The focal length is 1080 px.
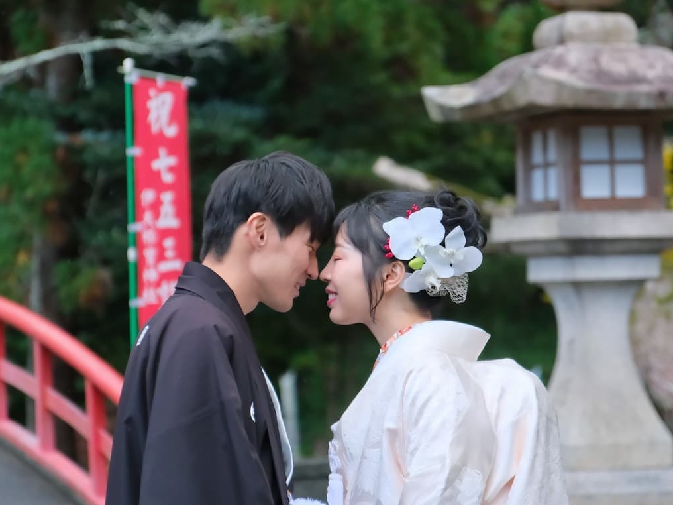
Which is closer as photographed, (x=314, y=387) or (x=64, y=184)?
(x=64, y=184)

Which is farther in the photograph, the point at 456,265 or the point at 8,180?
the point at 8,180

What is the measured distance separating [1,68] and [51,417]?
14.7ft

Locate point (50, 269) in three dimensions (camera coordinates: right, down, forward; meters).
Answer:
(-2.58, 0.15, 9.75)

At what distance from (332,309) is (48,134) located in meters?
7.21

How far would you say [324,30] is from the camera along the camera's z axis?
8670 millimetres

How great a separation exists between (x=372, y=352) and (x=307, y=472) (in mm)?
6657

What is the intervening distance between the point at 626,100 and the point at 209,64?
201 inches

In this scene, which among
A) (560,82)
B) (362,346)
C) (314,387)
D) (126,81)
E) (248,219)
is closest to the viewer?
(248,219)

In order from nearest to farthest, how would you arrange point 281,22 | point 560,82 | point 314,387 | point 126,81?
point 560,82, point 126,81, point 281,22, point 314,387

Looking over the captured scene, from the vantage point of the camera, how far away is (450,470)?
2.06m

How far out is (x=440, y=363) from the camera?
7.10 ft

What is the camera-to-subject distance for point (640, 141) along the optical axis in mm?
6308

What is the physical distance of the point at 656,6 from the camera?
11.0 meters

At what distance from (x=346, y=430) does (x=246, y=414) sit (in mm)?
356

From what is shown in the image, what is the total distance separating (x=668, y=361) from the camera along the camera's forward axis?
875 centimetres

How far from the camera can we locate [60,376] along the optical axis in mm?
10545

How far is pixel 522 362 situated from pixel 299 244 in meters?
10.7

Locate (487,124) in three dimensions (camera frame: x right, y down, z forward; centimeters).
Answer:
(149, -125, 1071)

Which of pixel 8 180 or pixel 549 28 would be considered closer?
pixel 549 28

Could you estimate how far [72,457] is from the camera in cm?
1103

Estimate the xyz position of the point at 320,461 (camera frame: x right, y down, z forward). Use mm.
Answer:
(-96, 1233, 6388)

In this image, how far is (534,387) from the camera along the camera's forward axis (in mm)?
2242
